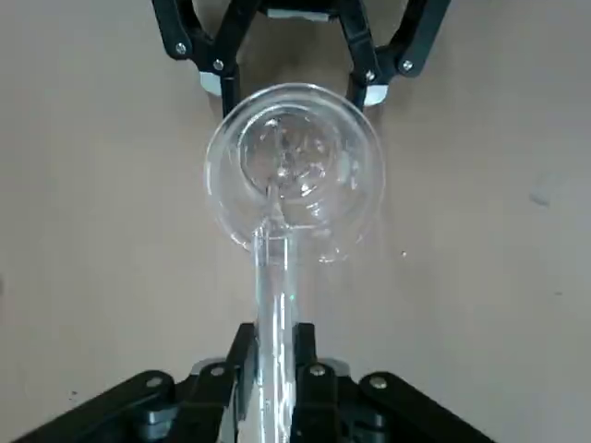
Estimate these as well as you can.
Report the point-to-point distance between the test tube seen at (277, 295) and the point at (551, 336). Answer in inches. 11.4 inches.
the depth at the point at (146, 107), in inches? 9.0 inches.
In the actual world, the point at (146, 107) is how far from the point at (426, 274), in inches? 9.2 inches.
